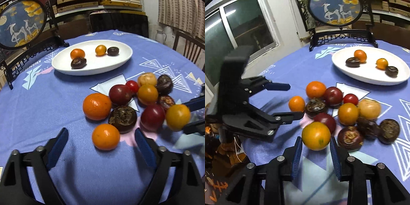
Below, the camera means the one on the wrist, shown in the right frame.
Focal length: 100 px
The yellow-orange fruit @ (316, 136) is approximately 3.4 centimeters in width.
